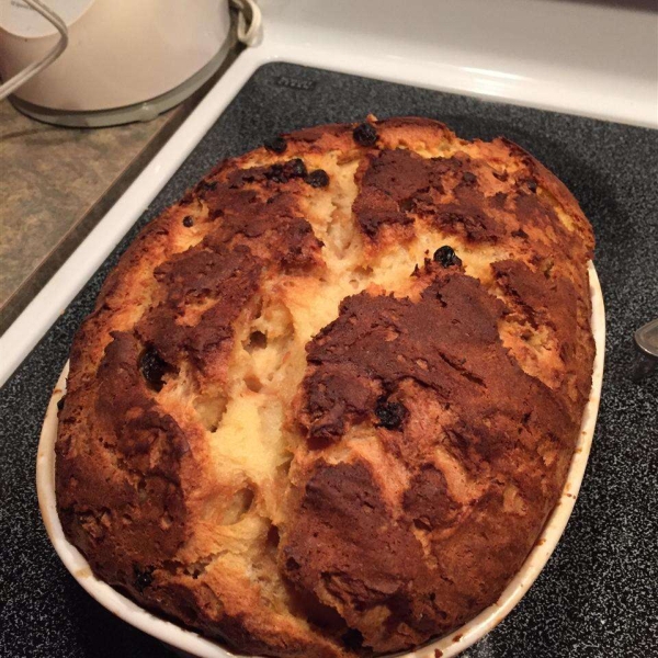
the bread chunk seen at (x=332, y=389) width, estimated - 18 centimeters.
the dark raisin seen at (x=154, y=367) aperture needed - 1 centimeter.
